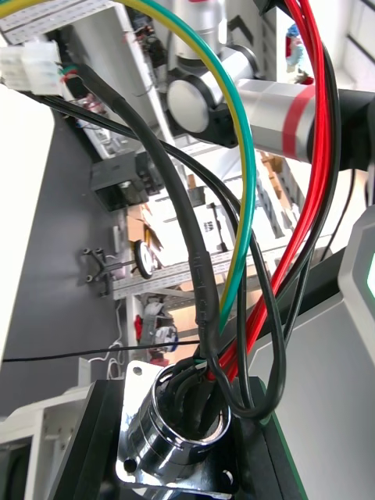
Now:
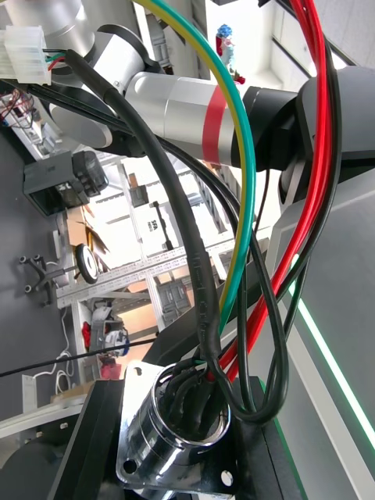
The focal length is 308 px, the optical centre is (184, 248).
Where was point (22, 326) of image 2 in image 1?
[81, 312]
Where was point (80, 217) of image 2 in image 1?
[139, 215]
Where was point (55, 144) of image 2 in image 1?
[121, 145]
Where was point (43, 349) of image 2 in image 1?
[98, 336]
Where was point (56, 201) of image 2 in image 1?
[118, 198]
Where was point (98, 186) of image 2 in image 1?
[157, 185]
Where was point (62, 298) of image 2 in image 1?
[118, 291]
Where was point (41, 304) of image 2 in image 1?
[99, 294]
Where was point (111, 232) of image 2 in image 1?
[167, 230]
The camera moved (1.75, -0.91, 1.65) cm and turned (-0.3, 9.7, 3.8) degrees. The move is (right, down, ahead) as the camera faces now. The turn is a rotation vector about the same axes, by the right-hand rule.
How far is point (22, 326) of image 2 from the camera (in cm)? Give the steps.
Same point in image 1: (81, 312)
Lens distortion: small
Corrected for the turn = (81, 312) rotated by (0.3, -9.7, -3.8) degrees = (24, 324)
Shift in x = 24 − 22 = 2 px, too small to triangulate
Depth ≈ 203.9 cm
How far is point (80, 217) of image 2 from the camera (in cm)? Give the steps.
Same point in image 1: (139, 215)
Lens distortion: small
Corrected for the turn = (139, 215) rotated by (0.3, -9.7, -3.8) degrees = (82, 217)
Shift in x = 82 − 80 = 2 px, too small to triangulate
Depth ≈ 295.5 cm
